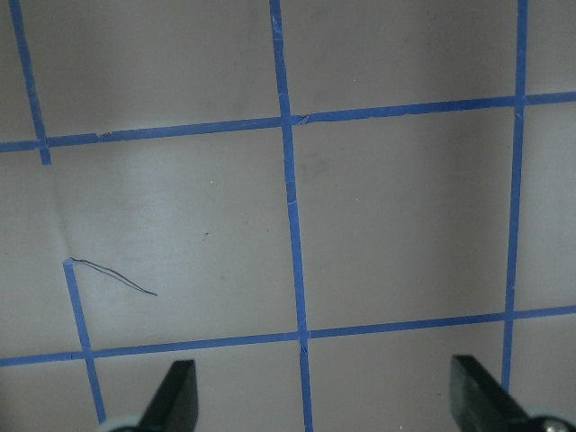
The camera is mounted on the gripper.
The spot at pixel x=464, y=36 has a depth from the camera of 40.8 centimeters.
Relative to the camera, the spot at pixel x=208, y=279 sits at a depth of 46.1 centimeters.
The segment joining the spot at pixel x=61, y=352 and the spot at pixel x=490, y=26 has a length of 57.4 centimeters.
The camera sees the spot at pixel x=406, y=379 at a depth of 49.9 centimeters.
From the viewpoint of this photo, the spot at pixel x=61, y=352 is 47.7 centimeters away.
From where the picture was taken, the spot at pixel x=80, y=35 is about 39.8 centimeters away.
